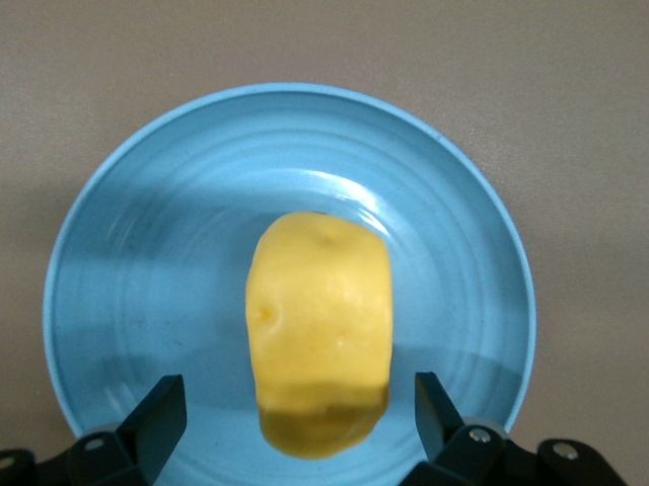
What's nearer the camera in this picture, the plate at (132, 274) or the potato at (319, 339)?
The potato.

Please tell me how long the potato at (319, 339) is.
8.7 cm.

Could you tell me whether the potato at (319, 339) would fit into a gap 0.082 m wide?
Yes.

